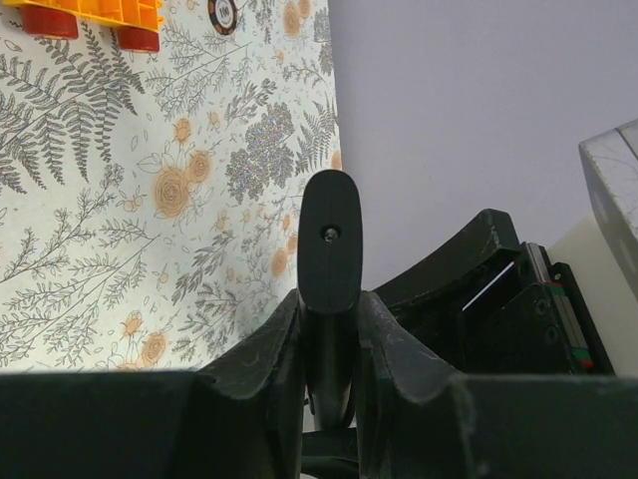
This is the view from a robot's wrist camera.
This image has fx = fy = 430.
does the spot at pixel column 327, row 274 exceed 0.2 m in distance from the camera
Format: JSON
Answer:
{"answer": false}
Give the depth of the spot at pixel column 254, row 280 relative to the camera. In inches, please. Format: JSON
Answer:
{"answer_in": 21.0}
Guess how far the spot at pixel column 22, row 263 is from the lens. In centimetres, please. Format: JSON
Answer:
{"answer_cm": 28.0}
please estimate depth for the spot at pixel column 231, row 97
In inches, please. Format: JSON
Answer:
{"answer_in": 17.5}
